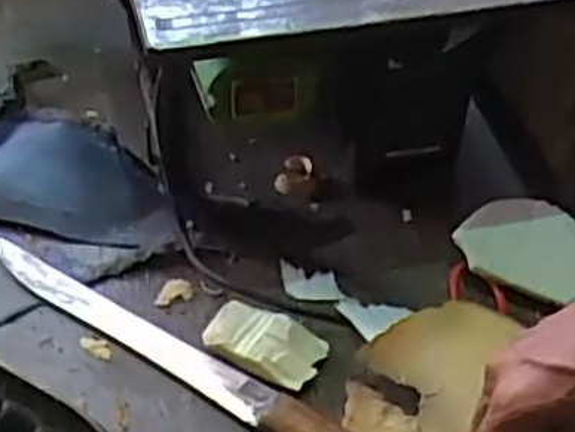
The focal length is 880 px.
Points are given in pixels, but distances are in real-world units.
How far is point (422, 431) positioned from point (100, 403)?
232 mm

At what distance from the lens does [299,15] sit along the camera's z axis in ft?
1.87

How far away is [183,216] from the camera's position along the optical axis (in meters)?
0.77

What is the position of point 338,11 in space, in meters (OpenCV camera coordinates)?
(0.033, -0.134, 0.582)

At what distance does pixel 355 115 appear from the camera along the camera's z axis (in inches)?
28.78

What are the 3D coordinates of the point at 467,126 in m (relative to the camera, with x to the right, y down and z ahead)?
(0.156, -0.077, 0.780)

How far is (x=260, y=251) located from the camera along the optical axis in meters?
0.73

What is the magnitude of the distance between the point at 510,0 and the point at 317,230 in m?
0.23

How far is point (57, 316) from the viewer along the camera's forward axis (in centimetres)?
68.5

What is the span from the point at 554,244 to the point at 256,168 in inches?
11.27

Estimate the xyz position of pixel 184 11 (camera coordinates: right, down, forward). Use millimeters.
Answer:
(-67, -133, 572)

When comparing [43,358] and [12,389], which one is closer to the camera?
[12,389]

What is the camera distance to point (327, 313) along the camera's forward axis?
2.239 ft

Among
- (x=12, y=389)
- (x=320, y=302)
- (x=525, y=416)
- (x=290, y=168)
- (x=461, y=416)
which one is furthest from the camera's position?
(x=290, y=168)

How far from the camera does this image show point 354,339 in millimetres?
672

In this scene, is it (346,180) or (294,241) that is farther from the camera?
(346,180)

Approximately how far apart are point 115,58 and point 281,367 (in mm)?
428

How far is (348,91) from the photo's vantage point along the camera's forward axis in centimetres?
68.1

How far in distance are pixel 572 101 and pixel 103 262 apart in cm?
40.0

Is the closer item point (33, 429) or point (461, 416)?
point (33, 429)

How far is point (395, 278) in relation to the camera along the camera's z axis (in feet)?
2.46

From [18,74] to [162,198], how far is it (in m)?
0.22

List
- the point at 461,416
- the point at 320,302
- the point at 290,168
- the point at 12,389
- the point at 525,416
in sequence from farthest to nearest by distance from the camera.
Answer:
1. the point at 290,168
2. the point at 320,302
3. the point at 461,416
4. the point at 12,389
5. the point at 525,416
